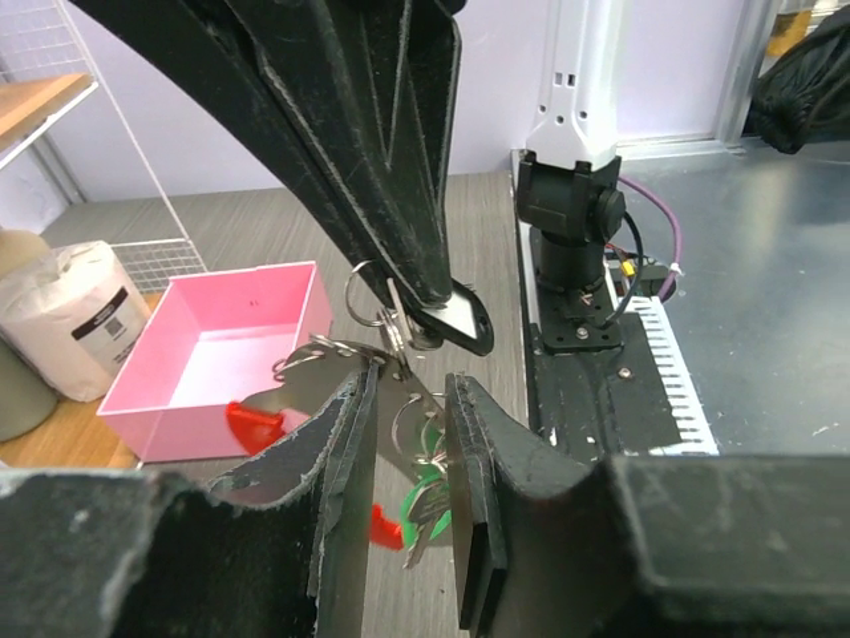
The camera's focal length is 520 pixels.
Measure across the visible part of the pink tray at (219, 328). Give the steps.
Actual size: about 20.6 cm
Edges: (144, 461), (276, 266)
Apparent size = sqrt((276 - 144)^2 + (461 - 266)^2) = 235 px
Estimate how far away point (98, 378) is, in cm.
47.7
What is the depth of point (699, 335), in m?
0.47
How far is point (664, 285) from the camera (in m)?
0.52
